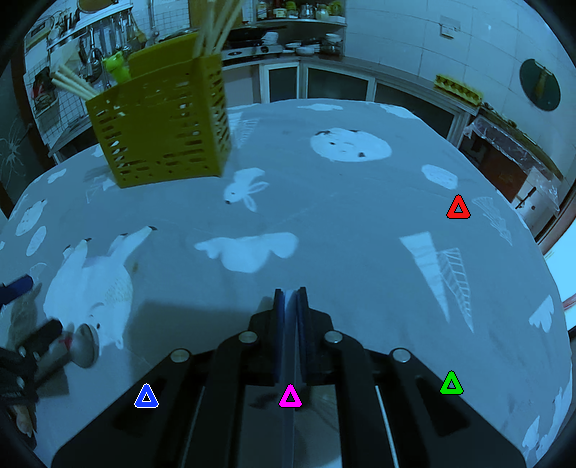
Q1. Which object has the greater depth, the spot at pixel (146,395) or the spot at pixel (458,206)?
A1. the spot at pixel (458,206)

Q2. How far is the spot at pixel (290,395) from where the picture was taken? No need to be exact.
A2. about 95 millimetres

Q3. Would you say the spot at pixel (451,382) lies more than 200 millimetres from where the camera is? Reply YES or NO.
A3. NO

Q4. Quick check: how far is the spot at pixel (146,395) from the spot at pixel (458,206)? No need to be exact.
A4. about 300 millimetres

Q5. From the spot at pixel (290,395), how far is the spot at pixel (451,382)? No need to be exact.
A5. about 111 millimetres

